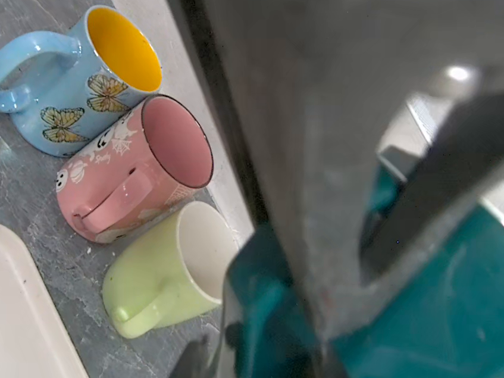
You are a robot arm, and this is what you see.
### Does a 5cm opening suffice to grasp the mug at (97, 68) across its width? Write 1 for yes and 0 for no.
0

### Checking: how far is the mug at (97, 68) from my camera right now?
The mug at (97, 68) appears at a camera distance of 31.2cm.

